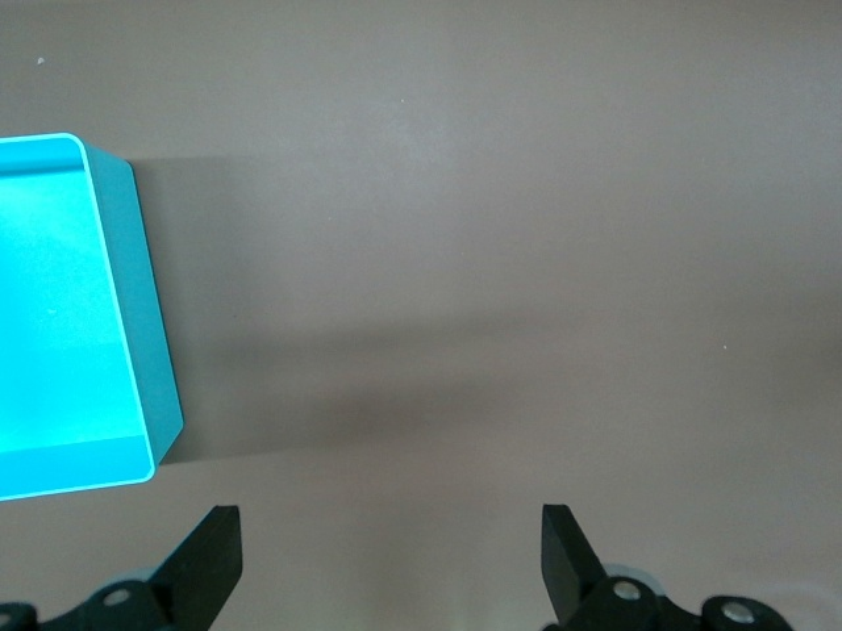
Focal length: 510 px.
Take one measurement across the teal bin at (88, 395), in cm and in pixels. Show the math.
Actual span ≈ 32.1 cm
Opposite edges: (91, 146), (91, 488)
Span in pixels = 488 - 146 = 342 px
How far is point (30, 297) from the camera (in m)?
0.541
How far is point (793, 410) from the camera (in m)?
0.643
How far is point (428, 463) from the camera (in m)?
0.618
